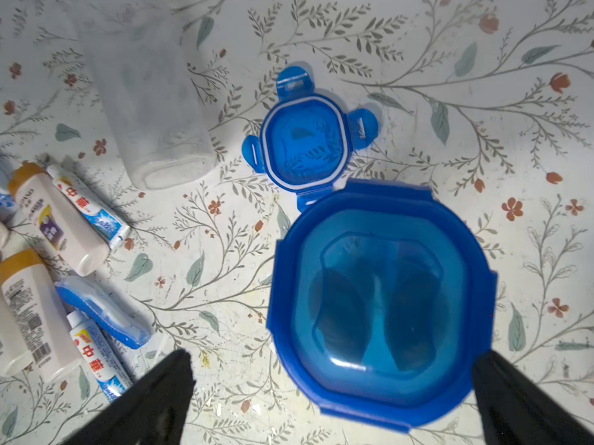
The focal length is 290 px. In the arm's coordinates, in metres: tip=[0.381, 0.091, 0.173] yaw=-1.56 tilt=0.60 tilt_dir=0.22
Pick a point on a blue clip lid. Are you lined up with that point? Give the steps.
Blue clip lid: pixel (311, 136)
Spot straight below the gripper: (346, 344)
Gap right in the image ≈ -0.049 m
Gap up in the image ≈ 0.129 m
Image right, in the arm's axes = (cos(yaw), sin(yaw)) = (cos(-1.56), sin(-1.56)) = (0.011, -1.000)
Image up, in the arm's axes = (-sin(yaw), cos(yaw)) = (1.000, 0.011)
Move = gap right × image right + gap up × image up = -0.049 × (0.011, -1.000) + 0.129 × (1.000, 0.011) = (0.128, 0.050) m
New position = tip + move = (0.381, 0.091) + (0.128, 0.050) = (0.509, 0.141) m
Distance to move = √(0.128² + 0.050²) = 0.137 m
Lined up (within 0.02 m)? 0.137 ≥ 0.02, so no
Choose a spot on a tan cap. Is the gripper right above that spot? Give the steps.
Tan cap: pixel (29, 169)
Spot straight below the gripper: (346, 344)
Gap right in the image ≈ -0.332 m
Gap up in the image ≈ 0.103 m
Image right, in the arm's axes = (cos(yaw), sin(yaw)) = (cos(-1.56), sin(-1.56)) = (0.011, -1.000)
Image up, in the arm's axes = (-sin(yaw), cos(yaw)) = (1.000, 0.011)
Move = gap right × image right + gap up × image up = -0.332 × (0.011, -1.000) + 0.103 × (1.000, 0.011) = (0.099, 0.333) m
New position = tip + move = (0.381, 0.091) + (0.099, 0.333) = (0.480, 0.424) m
Distance to move = √(0.099² + 0.333²) = 0.347 m
Lined up (within 0.02 m)? 0.347 ≥ 0.02, so no
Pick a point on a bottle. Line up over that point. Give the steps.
Bottle: pixel (43, 203)
Spot straight below the gripper: (346, 344)
Gap right in the image ≈ -0.307 m
Gap up in the image ≈ 0.070 m
Image right, in the arm's axes = (cos(yaw), sin(yaw)) = (cos(-1.56), sin(-1.56)) = (0.011, -1.000)
Image up, in the arm's axes = (-sin(yaw), cos(yaw)) = (1.000, 0.011)
Move = gap right × image right + gap up × image up = -0.307 × (0.011, -1.000) + 0.070 × (1.000, 0.011) = (0.067, 0.308) m
New position = tip + move = (0.381, 0.091) + (0.067, 0.308) = (0.448, 0.399) m
Distance to move = √(0.067² + 0.308²) = 0.315 m
Lined up before the move (within 0.02 m)? 0.315 ≥ 0.02, so no
